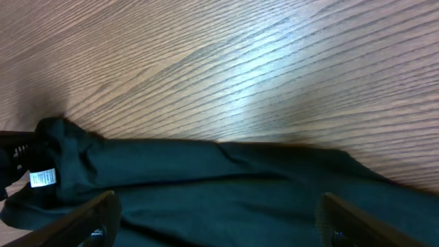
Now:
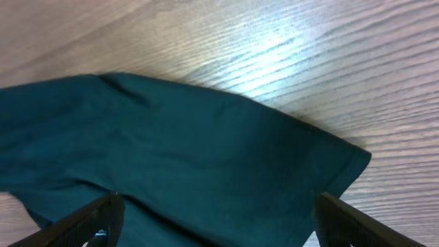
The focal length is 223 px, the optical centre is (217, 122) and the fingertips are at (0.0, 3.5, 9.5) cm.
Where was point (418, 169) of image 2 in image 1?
[413, 143]
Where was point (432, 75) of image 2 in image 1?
[428, 48]
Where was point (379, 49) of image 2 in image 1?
[375, 24]
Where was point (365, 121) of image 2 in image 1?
[362, 97]
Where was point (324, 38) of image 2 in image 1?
[319, 16]
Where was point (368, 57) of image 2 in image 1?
[364, 33]
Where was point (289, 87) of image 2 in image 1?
[286, 67]
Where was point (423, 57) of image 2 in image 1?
[419, 31]
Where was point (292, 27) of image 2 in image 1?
[287, 6]
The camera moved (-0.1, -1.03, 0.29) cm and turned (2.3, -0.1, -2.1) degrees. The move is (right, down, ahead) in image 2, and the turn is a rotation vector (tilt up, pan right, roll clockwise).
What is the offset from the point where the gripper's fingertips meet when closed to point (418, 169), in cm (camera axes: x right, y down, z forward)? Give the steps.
In image 1: (413, 143)
Lens distortion: small
With the camera's turn undone = (413, 143) rotated by (-2.3, 0.1, 2.1) degrees = (414, 159)
Shift in y = 159 - 169 = -10 px
Pixels from centre = 159 - 122 = 37 px
Depth = (focal length · move down - pixels from centre · move ahead) / shift = (223 · (-1.03) - 37 · 0.29) / (-10) = (-229.69 - 10.73) / (-10) = -240.42 / (-10) = 24.0 cm
Right of the camera ≈ 21.8 cm
Down from the camera ≈ 5.2 cm
Offset = (right, down, depth) - fingertips = (21.8, 5.2, 24.0) - (0.0, 3.5, 9.5) = (21.8, 1.7, 14.5) cm
Between the fingers? no
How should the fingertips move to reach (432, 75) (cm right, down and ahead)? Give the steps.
In image 1: (428, 48)
Lens distortion: small
With the camera's turn undone = (428, 48) rotated by (-2.3, 0.1, 2.1) degrees = (429, 65)
Shift in y = 65 - 75 = -10 px
Pixels from centre = 65 - 122 = -57 px
Depth = (focal length · move down - pixels from centre · move ahead) / shift = (223 · (-1.03) - (-57) · 0.29) / (-10) = (-229.69 - (-16.53)) / (-10) = -213.16 / (-10) = 21.3 cm
Right of the camera ≈ 20.7 cm
Down from the camera ≈ -4.6 cm
Offset = (right, down, depth) - fingertips = (20.7, -4.6, 21.3) - (0.0, 3.5, 9.5) = (20.7, -8.1, 11.8) cm
Between the fingers? no
